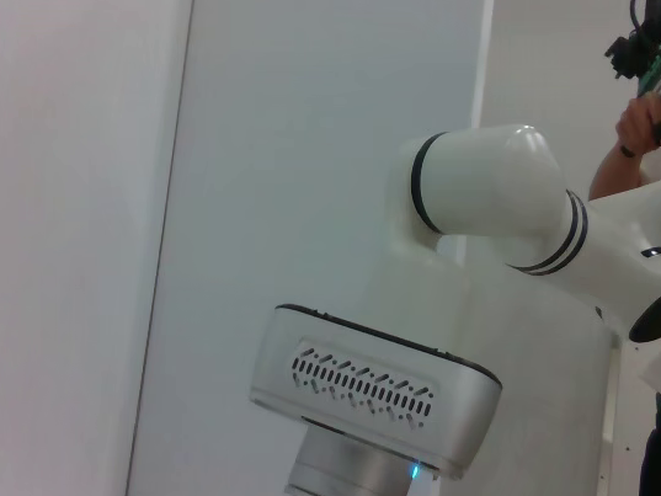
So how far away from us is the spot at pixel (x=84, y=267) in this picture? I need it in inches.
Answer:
approx. 32.0 inches
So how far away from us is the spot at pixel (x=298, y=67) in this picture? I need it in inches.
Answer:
approx. 39.0 inches
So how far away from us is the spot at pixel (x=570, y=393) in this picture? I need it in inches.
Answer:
approx. 71.9 inches
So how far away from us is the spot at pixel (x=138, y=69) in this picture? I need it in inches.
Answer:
approx. 35.4 inches
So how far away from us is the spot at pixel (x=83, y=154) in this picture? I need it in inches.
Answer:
approx. 31.5 inches
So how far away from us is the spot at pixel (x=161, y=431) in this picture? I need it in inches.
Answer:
approx. 37.3 inches
